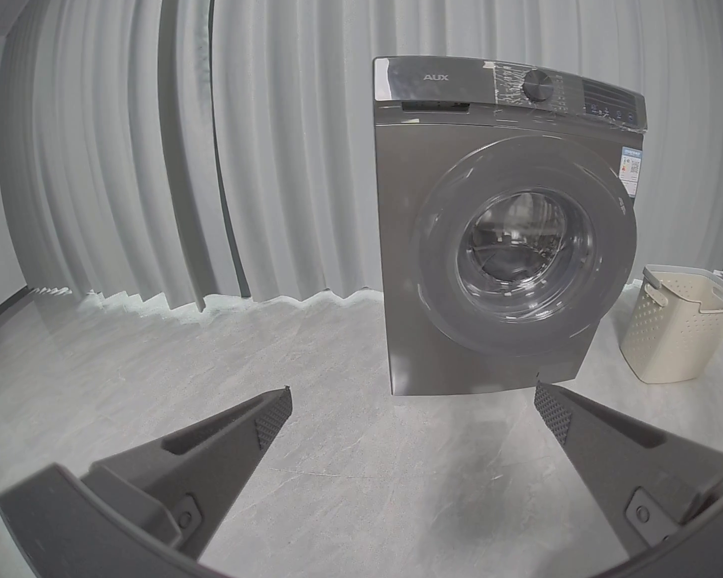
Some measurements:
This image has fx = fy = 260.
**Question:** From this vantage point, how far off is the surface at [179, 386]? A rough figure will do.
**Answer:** About 86 cm.

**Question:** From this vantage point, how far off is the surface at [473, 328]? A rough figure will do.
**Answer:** About 54 cm.

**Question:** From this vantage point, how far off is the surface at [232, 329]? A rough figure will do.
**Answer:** About 115 cm.

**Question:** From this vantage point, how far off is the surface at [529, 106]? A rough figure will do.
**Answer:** About 33 cm.

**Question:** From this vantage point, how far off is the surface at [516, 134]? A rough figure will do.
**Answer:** About 36 cm.

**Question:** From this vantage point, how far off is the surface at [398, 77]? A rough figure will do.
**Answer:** About 35 cm.

